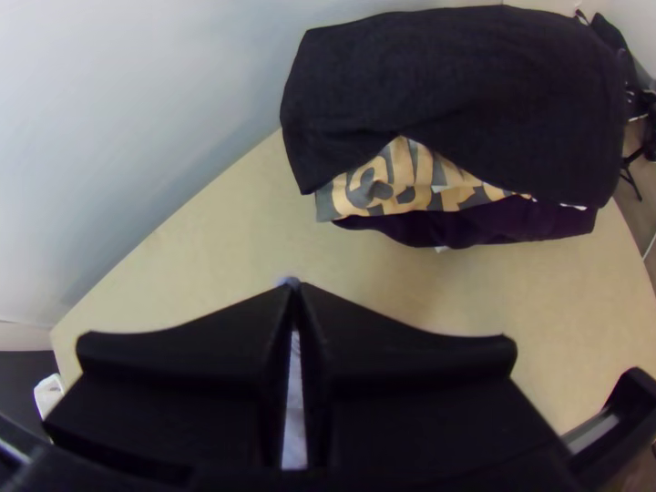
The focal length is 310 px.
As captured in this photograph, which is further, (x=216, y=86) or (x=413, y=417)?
(x=216, y=86)

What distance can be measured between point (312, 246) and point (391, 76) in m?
0.229

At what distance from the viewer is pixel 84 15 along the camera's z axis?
0.663 ft

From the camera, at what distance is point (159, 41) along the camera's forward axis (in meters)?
0.302

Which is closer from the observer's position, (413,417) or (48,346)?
(413,417)

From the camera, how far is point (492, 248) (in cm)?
32.0

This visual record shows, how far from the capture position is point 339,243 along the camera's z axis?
0.379m

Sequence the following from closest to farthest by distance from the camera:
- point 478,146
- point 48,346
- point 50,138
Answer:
point 478,146, point 50,138, point 48,346

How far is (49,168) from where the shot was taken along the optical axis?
0.359 meters

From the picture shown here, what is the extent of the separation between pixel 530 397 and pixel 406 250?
0.814ft

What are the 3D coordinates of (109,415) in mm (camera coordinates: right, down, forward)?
(-28, 25, 30)

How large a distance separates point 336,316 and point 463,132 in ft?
0.633

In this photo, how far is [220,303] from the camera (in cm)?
42.6

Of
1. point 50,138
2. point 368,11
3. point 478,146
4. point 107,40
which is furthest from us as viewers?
point 368,11

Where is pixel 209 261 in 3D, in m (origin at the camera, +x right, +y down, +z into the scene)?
(-0.174, 0.025, 0.439)

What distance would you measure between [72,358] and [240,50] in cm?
81.0

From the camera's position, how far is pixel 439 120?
206mm

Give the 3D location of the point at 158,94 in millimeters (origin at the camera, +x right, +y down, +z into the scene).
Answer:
(-253, -224, 380)

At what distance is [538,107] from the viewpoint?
0.176 metres

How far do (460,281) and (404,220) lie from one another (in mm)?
103

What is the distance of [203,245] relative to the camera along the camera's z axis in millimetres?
445

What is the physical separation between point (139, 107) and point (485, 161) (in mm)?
465

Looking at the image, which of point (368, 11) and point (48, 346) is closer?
point (368, 11)
